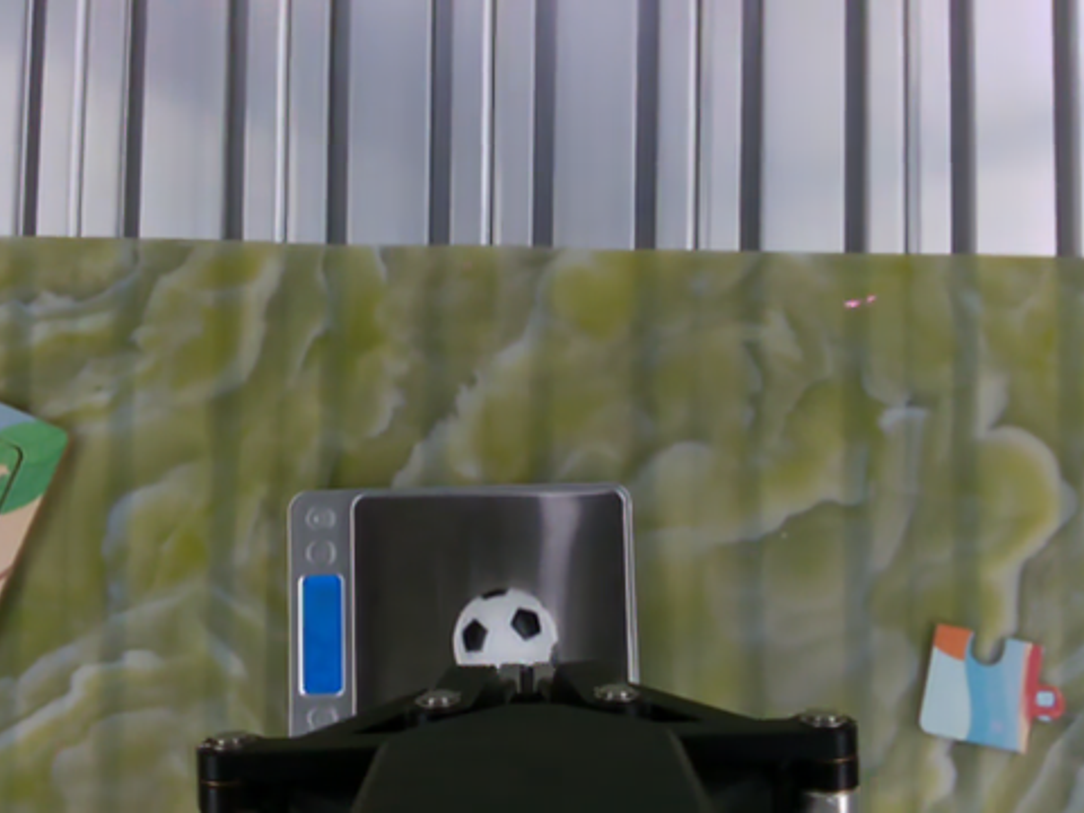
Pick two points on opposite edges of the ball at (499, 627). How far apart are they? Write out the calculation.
Physical size ≈ 3.5 cm
Edges: (455, 627), (556, 627)
Size in the image = 556 - 455 = 101 px
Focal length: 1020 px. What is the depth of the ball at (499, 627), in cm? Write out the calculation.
Depth = focal length * physical size / size in the image = 1020 * 3.5 / 101 = 35.3 cm
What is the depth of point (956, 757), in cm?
38.8
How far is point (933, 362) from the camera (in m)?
0.396
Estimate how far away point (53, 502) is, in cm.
39.8
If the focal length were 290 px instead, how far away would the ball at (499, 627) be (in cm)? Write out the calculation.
Depth = focal length * physical size / size in the image = 290 * 3.5 / 101 = 10.0 cm
